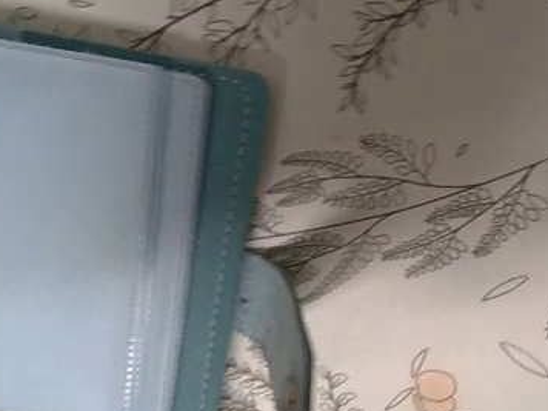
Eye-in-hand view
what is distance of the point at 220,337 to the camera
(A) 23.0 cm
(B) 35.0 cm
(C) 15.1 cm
C

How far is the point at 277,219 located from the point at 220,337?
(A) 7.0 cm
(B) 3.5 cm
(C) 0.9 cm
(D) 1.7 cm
B

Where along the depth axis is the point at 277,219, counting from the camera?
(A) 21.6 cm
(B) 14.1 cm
B

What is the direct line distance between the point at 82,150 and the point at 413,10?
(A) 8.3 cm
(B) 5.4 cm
A

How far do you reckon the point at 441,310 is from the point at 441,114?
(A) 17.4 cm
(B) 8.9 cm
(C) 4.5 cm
C

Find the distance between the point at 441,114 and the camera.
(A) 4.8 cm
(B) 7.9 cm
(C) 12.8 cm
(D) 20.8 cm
C

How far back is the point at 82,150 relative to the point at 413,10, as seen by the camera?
2.3 cm

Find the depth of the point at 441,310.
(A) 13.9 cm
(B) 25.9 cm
A

